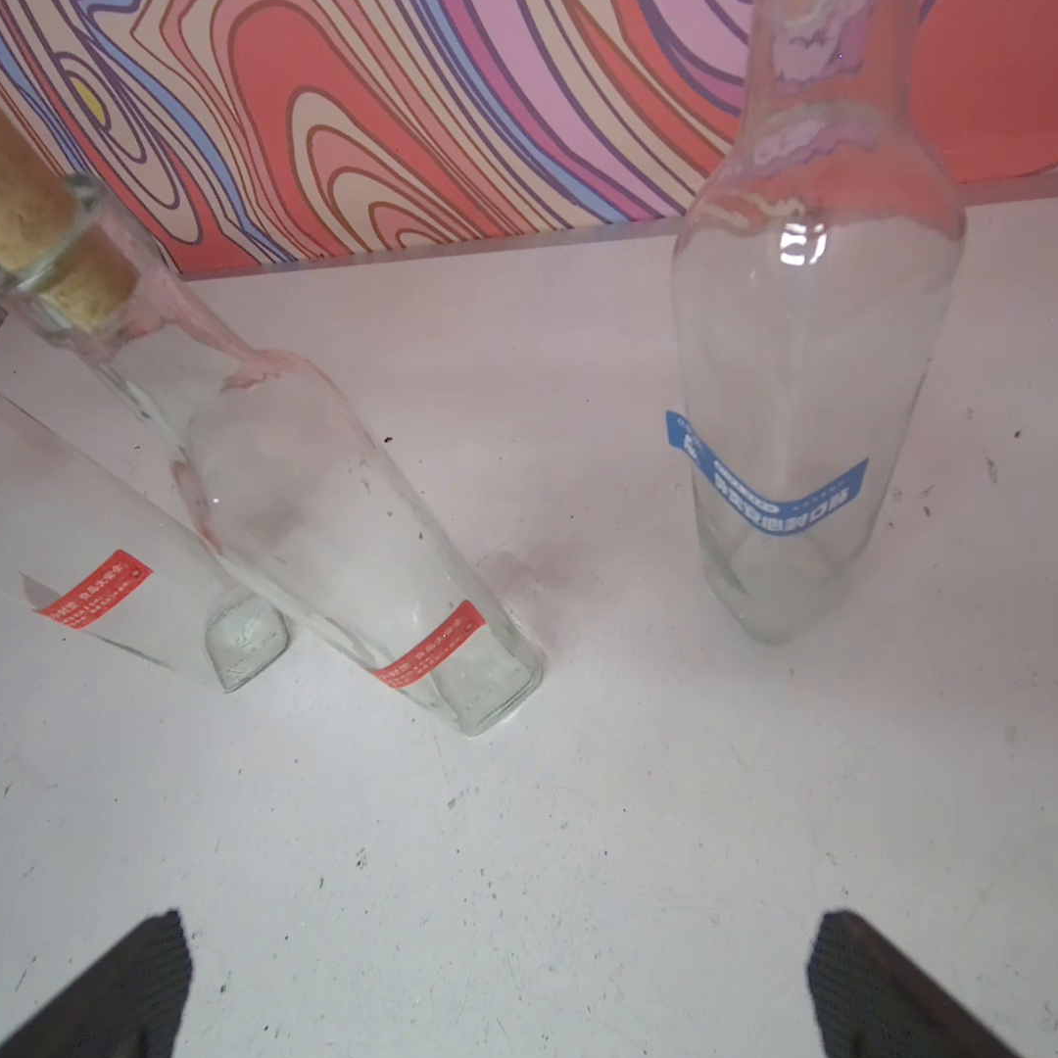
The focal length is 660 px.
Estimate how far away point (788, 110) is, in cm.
13.4
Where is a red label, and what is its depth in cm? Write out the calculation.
Location: (421, 660)
Edges: (386, 684), (479, 612)
Size in the image = √((479 - 386)² + (684 - 612)²) = 118 px
Actual size ≈ 4.4 cm
Distance = focal length · actual size / size in the image = 660 · 4.4 / 118 = 24.6 cm
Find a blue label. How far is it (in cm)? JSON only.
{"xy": [774, 517], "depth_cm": 21.0}
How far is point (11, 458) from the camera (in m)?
0.257
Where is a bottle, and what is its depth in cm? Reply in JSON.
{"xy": [826, 219], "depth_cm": 14.5}
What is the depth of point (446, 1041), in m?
0.286
